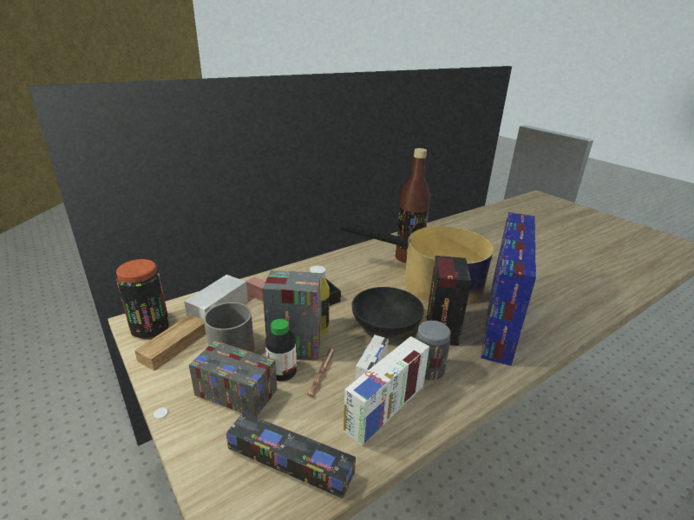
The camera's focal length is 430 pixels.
greater camera distance (the bowl @ column 387, row 310, the box @ column 292, row 453): bowl
the surface at column 299, row 197 depth (millimetres): 1370
the surface at column 425, row 295 range from camera (millimetres): 1017
measured depth of the surface at column 552, row 452 (millimetres): 1421
dist the bowl @ column 387, row 310 to the surface at column 262, row 364 (millimetres): 350
